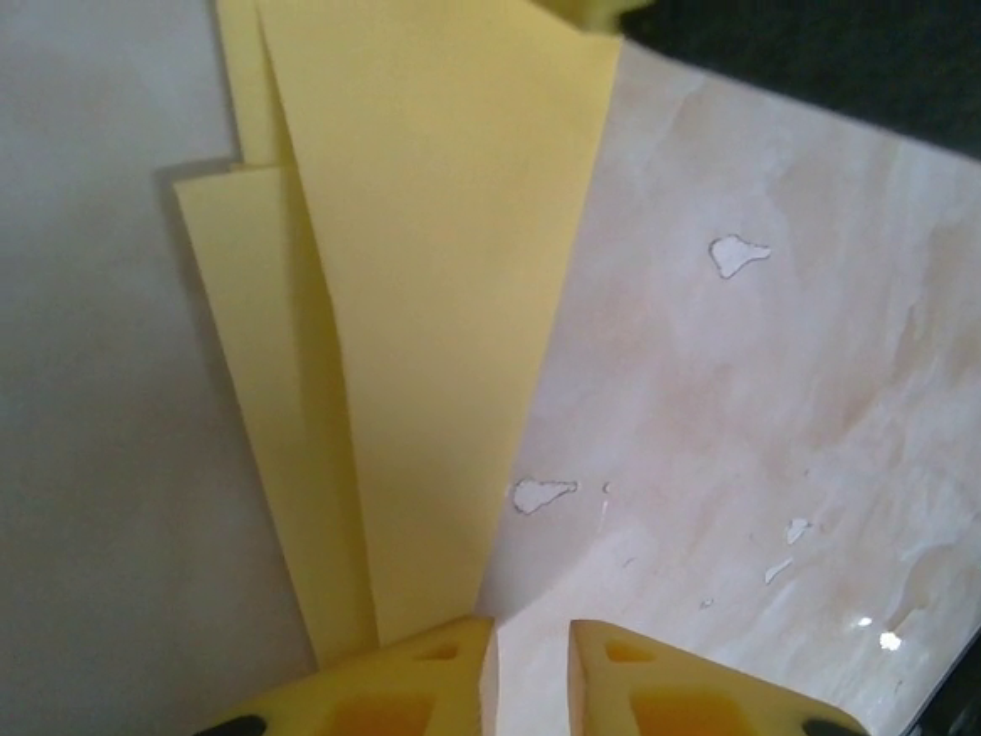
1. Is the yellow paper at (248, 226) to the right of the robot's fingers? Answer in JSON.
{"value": false}
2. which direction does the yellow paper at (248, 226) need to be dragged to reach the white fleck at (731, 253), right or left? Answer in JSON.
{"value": "right"}
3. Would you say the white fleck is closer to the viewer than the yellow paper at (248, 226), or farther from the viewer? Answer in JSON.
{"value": "farther"}
